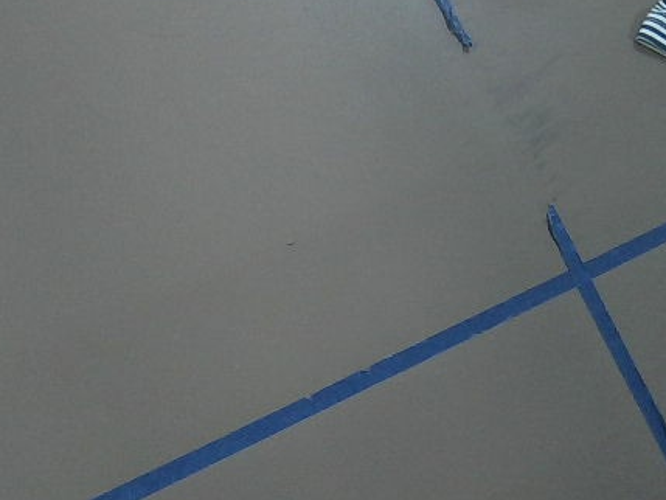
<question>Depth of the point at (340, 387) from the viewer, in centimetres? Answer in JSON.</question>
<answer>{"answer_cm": 37.7}</answer>
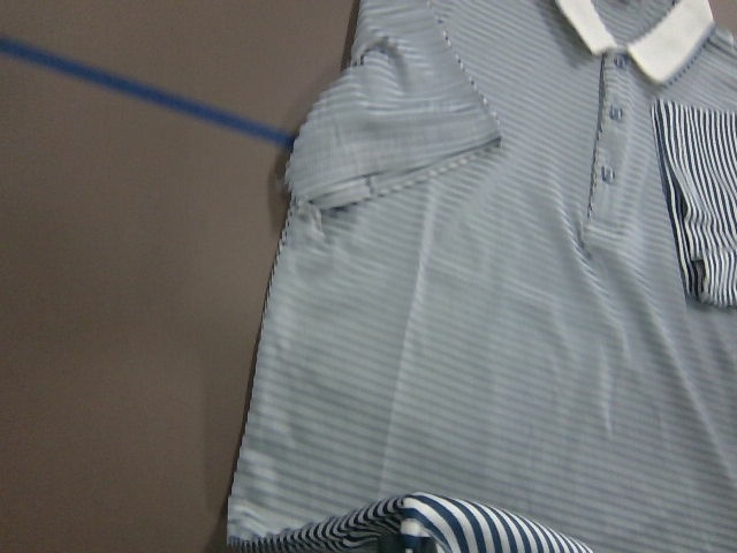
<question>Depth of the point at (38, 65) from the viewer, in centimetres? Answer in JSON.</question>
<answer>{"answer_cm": 31.5}</answer>
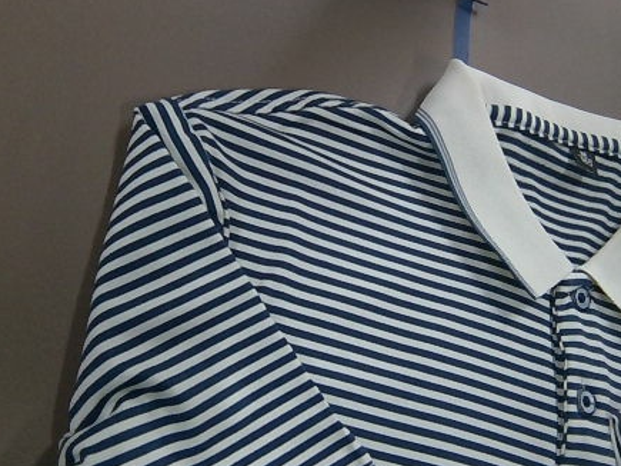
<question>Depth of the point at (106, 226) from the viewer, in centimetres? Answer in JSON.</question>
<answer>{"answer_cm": 24.9}</answer>
